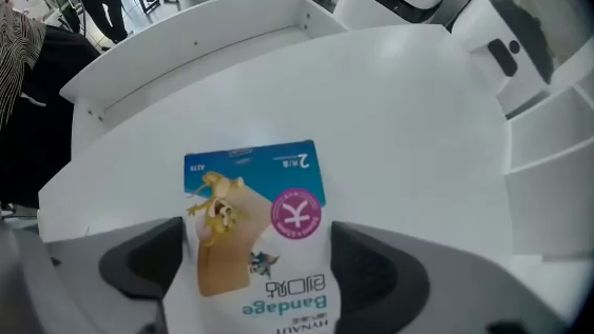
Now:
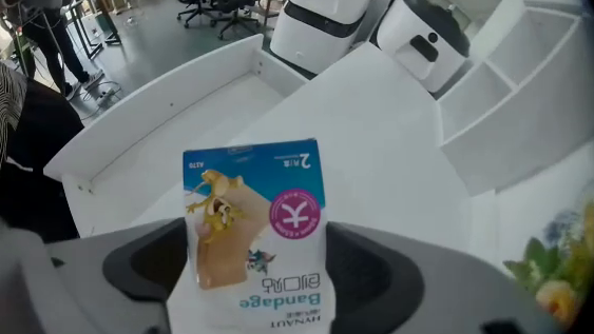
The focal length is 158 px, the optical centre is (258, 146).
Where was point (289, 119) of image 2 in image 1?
[320, 61]
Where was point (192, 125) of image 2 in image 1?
[213, 69]
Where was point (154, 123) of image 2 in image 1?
[175, 62]
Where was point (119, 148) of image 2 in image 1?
[136, 81]
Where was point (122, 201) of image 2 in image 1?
[125, 133]
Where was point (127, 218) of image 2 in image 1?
[123, 150]
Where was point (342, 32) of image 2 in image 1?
[414, 16]
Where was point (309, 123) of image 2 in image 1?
[349, 74]
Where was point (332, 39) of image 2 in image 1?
[402, 22]
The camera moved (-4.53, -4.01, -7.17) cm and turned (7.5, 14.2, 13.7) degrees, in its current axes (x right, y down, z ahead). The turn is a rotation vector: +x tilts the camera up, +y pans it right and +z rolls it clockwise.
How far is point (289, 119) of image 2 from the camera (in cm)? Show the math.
Match in image 1: (320, 61)
Lens distortion: too large to triangulate
Depth by eye ≈ 25.9 cm
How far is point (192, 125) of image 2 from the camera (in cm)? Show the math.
Match in image 1: (213, 69)
Lens distortion: small
With the camera's turn undone = (213, 69) rotated by (-7.5, -14.2, -13.7) degrees = (154, 104)
Shift in x = 154 - 192 = -38 px
Pixels from centre = 154 - 258 = -104 px
Depth = (focal length * move right - pixels from centre * move ahead) / shift = (158 * (-4.53) - (-104) * (-7.17)) / (-38) = (-715.74 - 745.68) / (-38) = -1461.42 / (-38) = 38.5 cm
